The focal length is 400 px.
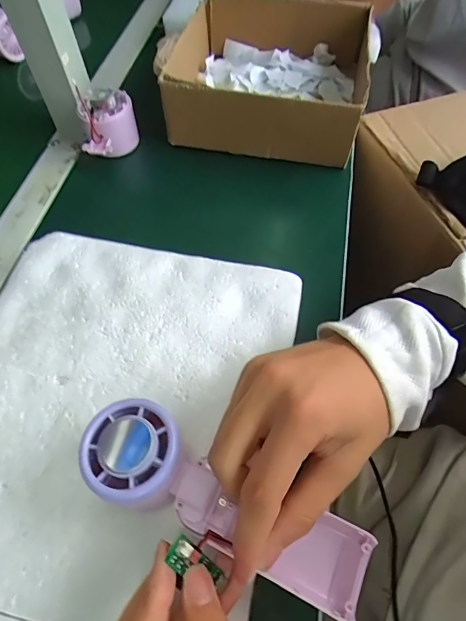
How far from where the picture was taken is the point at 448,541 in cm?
34.7

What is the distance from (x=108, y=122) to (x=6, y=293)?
19.9 cm

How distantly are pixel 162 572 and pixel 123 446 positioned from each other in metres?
0.064

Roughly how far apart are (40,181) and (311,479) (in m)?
0.392

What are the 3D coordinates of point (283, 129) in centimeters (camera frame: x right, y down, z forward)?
(4.9, -17.8, 39.5)

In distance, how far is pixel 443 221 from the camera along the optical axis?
1.297ft

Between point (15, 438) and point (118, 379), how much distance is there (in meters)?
0.078

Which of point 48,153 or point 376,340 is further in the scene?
point 48,153

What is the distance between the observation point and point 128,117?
41.6 centimetres

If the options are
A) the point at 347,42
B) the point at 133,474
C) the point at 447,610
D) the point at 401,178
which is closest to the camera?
the point at 133,474

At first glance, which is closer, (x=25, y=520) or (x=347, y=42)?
(x=25, y=520)

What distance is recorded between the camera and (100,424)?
23.2 centimetres

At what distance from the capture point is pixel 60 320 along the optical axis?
0.332m

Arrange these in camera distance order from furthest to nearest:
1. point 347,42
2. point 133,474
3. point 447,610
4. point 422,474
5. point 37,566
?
1. point 347,42
2. point 422,474
3. point 447,610
4. point 37,566
5. point 133,474

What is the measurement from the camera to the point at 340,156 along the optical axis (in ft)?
1.351

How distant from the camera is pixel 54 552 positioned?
24.5 centimetres

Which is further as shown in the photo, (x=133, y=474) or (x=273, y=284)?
(x=273, y=284)

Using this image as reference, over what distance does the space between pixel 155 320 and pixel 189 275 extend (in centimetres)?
5.1

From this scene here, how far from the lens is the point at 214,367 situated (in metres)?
0.307

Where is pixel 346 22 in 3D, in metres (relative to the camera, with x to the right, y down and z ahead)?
(0.128, -0.326, 0.454)

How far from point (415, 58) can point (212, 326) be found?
707mm

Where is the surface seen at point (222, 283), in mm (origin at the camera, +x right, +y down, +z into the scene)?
(-9, -23, 344)

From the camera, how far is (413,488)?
37.8 cm
